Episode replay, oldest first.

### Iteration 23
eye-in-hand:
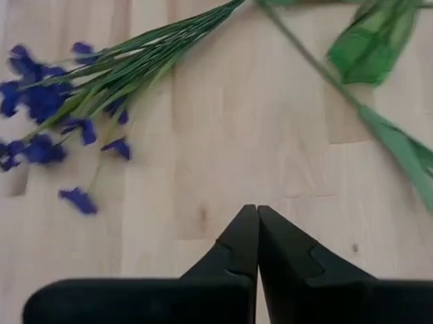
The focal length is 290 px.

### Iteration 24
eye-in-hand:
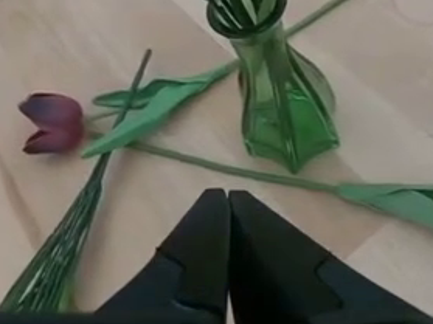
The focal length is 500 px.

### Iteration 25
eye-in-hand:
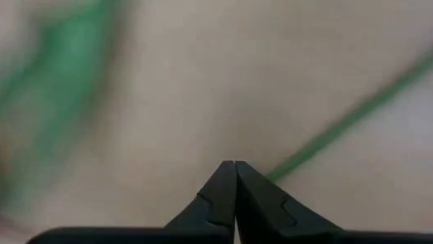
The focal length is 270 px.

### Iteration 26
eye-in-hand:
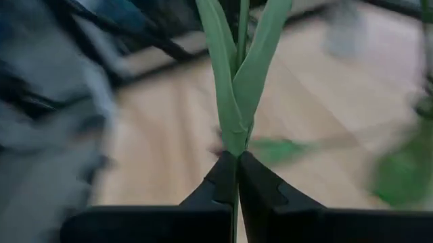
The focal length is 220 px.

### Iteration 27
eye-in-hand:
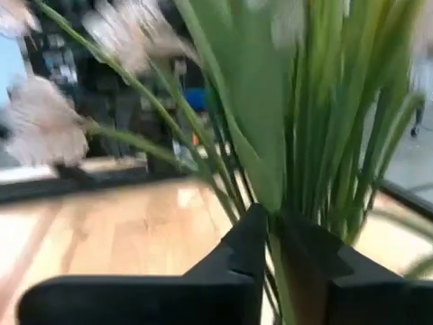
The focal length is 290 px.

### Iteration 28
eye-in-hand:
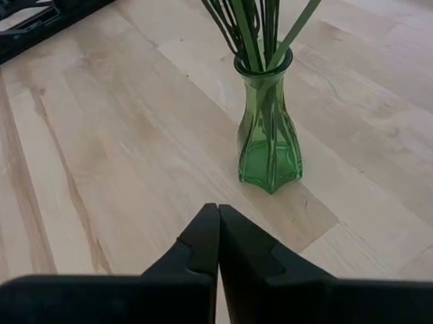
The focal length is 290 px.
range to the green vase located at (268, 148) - 0.244 m
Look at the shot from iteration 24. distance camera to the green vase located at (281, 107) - 0.277 m
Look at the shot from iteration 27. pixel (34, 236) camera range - 0.450 m
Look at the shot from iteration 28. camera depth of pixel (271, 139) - 0.238 m
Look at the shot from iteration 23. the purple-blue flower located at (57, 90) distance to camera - 0.254 m
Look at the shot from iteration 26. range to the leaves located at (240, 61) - 0.106 m
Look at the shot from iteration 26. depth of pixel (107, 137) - 0.448 m
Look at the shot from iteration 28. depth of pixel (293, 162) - 0.260 m
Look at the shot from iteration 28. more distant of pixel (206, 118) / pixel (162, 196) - Pixel (206, 118)
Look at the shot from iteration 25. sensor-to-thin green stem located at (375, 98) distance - 0.105 m
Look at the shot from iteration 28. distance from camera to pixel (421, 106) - 0.297 m
